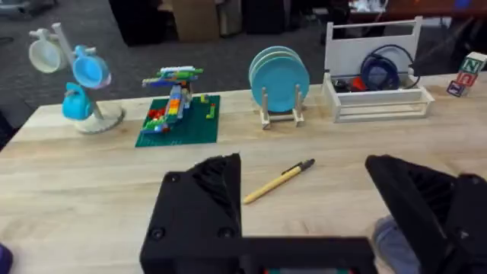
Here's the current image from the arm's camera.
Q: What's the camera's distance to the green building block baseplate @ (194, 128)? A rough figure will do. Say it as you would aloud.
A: Five hundred seventy millimetres
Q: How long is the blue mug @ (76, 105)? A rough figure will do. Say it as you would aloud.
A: Sixty-six millimetres
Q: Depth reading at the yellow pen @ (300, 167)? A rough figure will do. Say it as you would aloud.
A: Four hundred sixty-four millimetres
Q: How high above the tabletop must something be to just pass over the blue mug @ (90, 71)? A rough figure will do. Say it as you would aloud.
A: One hundred fifty-eight millimetres
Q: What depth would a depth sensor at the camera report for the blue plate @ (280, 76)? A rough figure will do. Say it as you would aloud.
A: Five hundred thirty-nine millimetres
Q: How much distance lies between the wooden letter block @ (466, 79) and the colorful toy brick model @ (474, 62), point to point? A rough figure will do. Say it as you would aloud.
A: Thirty-eight millimetres
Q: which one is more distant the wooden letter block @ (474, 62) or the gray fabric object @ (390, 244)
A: The wooden letter block
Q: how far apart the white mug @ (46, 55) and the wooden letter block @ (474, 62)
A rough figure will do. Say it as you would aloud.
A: Eight hundred nine millimetres
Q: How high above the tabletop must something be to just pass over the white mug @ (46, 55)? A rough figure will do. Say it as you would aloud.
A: One hundred ninety millimetres
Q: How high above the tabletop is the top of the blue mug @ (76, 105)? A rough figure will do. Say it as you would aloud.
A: One hundred two millimetres
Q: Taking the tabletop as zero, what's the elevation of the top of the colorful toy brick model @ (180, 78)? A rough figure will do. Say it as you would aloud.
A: One hundred one millimetres
